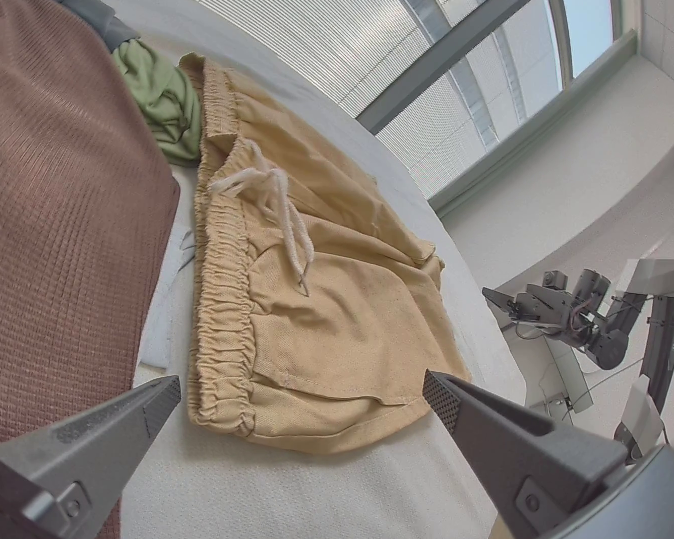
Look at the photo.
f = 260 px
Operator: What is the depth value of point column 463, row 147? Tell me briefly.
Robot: Around 68.6 inches.
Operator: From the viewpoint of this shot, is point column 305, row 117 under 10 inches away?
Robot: No.
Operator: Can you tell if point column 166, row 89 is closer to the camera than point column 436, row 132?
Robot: Yes.
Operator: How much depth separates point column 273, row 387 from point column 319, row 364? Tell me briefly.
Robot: I'd say 1.4 inches.
